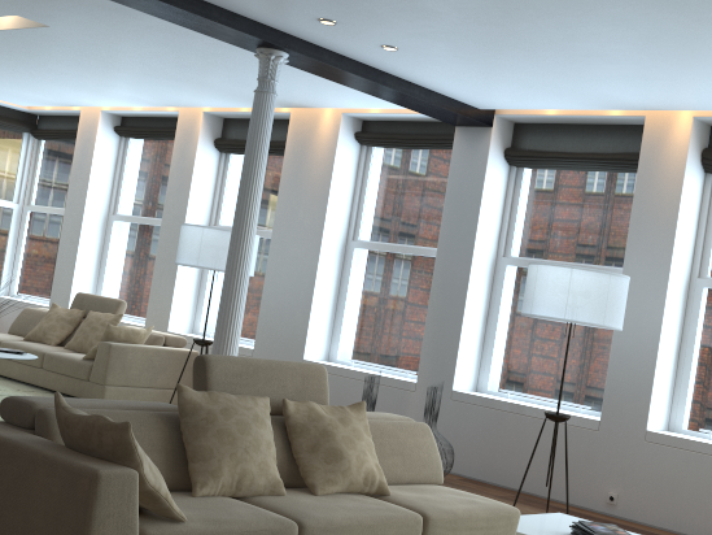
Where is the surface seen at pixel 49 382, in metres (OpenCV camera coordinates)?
(-2.82, 1.06, 10.86)

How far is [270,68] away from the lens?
26.2 ft

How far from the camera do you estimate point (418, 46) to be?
7.56 m

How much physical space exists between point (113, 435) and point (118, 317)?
7.41 metres

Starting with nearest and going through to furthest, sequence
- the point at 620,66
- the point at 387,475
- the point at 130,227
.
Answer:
the point at 387,475 < the point at 620,66 < the point at 130,227

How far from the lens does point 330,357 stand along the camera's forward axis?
10972 millimetres

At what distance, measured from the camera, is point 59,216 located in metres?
14.4

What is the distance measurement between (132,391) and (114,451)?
21.6ft

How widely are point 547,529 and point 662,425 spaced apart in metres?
2.41

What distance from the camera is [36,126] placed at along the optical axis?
14905 millimetres

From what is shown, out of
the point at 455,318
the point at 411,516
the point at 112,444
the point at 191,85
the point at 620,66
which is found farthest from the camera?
the point at 191,85

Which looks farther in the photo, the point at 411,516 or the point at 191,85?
the point at 191,85

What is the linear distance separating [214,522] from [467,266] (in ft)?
18.0

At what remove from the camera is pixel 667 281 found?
8.29 metres

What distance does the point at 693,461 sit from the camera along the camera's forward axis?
7.97 meters

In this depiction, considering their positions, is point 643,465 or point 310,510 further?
point 643,465

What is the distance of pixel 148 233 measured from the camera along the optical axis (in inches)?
517

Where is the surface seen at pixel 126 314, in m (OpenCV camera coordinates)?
(-2.57, 0.53, 13.15)

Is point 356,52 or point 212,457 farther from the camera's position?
point 356,52

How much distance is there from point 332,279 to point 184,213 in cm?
213

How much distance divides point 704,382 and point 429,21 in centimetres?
347

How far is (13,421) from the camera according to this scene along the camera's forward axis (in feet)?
15.3

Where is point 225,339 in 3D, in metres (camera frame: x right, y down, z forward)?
(-0.89, 0.49, 7.90)
